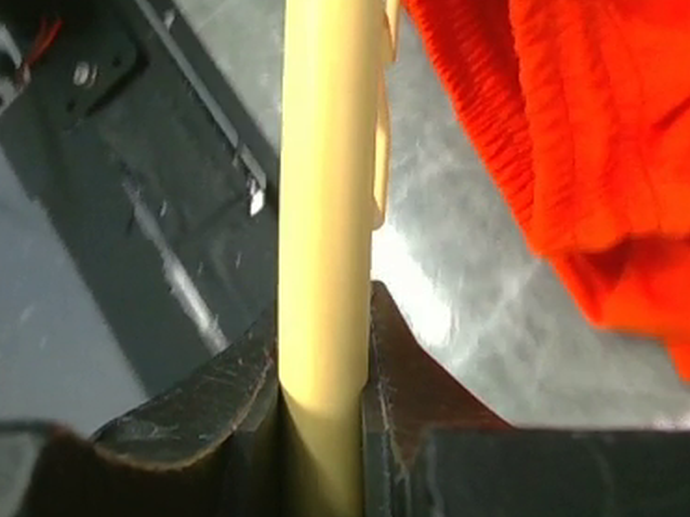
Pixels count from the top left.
Which one is more in the foreground, the surface at column 302, row 105 or the surface at column 162, row 19?
1) the surface at column 302, row 105 2) the surface at column 162, row 19

1)

Which one is more in the foreground, the surface at column 488, row 294 or the surface at column 350, row 309?
1) the surface at column 350, row 309 2) the surface at column 488, row 294

1)

Which one is more in the foreground, the surface at column 32, row 317 or the surface at column 650, row 114?
1) the surface at column 32, row 317 2) the surface at column 650, row 114

2)

What's the depth to the surface at column 225, row 79?
1) 28 centimetres 2) 41 centimetres

2)

how far the surface at column 650, row 114 from the surface at column 350, row 309
1) 9 centimetres 2) 19 centimetres 3) 29 centimetres 4) 13 centimetres

2)

